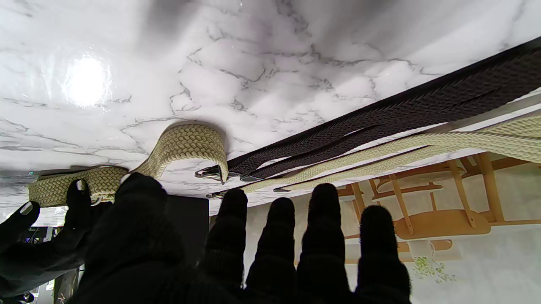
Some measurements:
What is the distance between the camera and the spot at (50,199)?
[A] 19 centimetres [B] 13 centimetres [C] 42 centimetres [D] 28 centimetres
[D] 28 centimetres
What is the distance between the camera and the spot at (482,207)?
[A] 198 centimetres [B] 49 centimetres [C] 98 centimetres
[B] 49 centimetres
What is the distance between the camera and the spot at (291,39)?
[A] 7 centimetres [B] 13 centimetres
[B] 13 centimetres
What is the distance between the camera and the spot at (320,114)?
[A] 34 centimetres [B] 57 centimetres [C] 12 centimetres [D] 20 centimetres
[D] 20 centimetres
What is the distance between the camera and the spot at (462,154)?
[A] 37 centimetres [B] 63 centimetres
[A] 37 centimetres
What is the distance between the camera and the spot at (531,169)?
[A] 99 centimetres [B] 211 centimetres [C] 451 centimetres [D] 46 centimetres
[D] 46 centimetres
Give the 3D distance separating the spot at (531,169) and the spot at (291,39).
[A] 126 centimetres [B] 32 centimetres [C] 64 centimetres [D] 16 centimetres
[C] 64 centimetres
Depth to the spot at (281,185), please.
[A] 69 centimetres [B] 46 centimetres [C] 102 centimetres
[B] 46 centimetres
